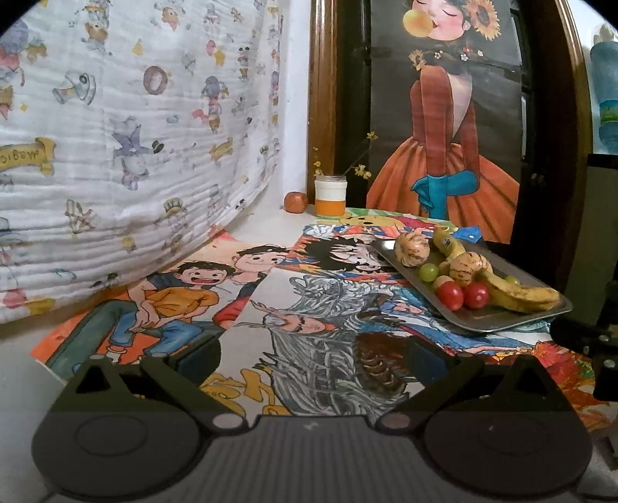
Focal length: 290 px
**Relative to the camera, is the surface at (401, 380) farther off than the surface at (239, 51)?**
No.

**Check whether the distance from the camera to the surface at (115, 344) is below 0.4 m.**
Yes.

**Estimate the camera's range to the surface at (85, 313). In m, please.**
Maybe 0.212 m.

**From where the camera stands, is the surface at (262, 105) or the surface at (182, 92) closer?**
That's the surface at (182, 92).

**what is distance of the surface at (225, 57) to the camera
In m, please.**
I'd say 0.337 m.

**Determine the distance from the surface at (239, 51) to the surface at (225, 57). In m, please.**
0.052 m or so.

